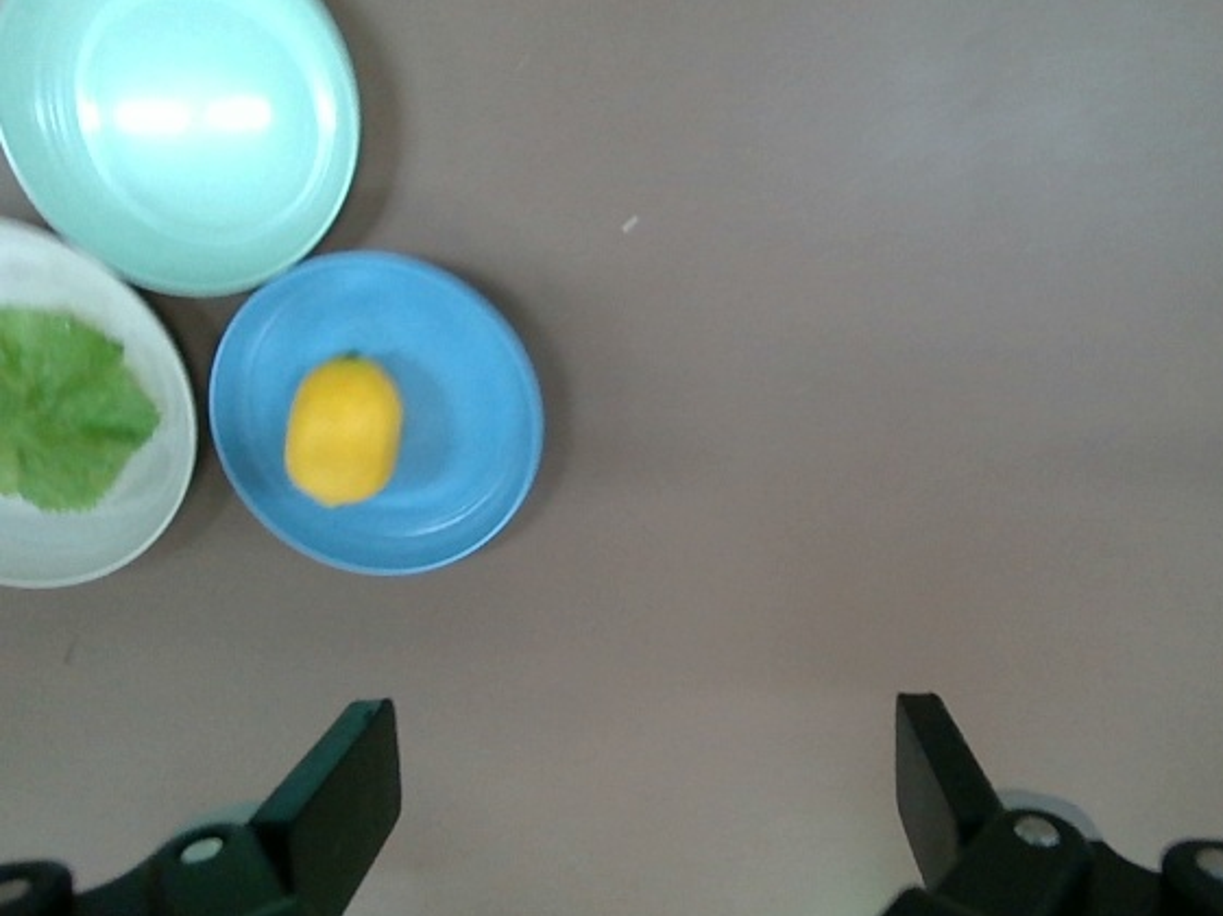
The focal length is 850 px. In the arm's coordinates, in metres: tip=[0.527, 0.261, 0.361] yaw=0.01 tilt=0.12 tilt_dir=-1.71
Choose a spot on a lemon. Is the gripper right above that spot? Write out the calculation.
Lemon: pixel (345, 430)
Going straight down, the gripper lands at: (689, 361)
Offset right in the picture ~ -0.189 m
Offset up in the picture ~ -0.026 m
Picture right, in the arm's axes = (cos(yaw), sin(yaw)) = (cos(0.01), sin(0.01)) = (1.000, 0.010)
Picture up, in the arm's axes = (-sin(yaw), cos(yaw)) = (-0.010, 1.000)
Move = offset right * picture right + offset up * picture up = -0.189 * (1.000, 0.010) + (-0.026) * (-0.010, 1.000) = (-0.189, -0.028) m
Goal = tip + move = (0.527, 0.261) + (-0.189, -0.028) = (0.338, 0.233) m
Length of the move = sqrt((-0.189)**2 + (-0.028)**2) = 0.191 m
Lined up (within 0.02 m)? 0.191 >= 0.02, so no
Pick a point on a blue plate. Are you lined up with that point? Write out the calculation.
Blue plate: pixel (469, 345)
Going straight down, the gripper lands at: (689, 361)
Offset right in the picture ~ -0.131 m
Offset up in the picture ~ 0.012 m
Picture right, in the arm's axes = (cos(yaw), sin(yaw)) = (cos(0.01), sin(0.01)) = (1.000, 0.010)
Picture up, in the arm's axes = (-sin(yaw), cos(yaw)) = (-0.010, 1.000)
Move = offset right * picture right + offset up * picture up = -0.131 * (1.000, 0.010) + 0.012 * (-0.010, 1.000) = (-0.131, 0.011) m
Goal = tip + move = (0.527, 0.261) + (-0.131, 0.011) = (0.396, 0.272) m
Length of the move = sqrt((-0.131)**2 + 0.011**2) = 0.131 m
Lined up (within 0.02 m)? 0.131 >= 0.02, so no
